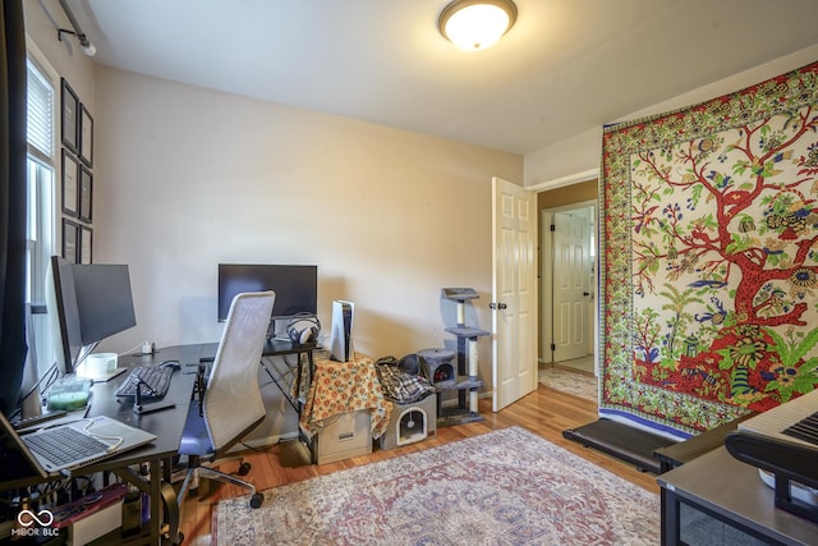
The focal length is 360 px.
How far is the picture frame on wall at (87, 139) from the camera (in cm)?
205.3
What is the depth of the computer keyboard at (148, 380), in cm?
154.0
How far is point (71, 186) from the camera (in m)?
1.86
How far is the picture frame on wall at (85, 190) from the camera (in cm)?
203.5
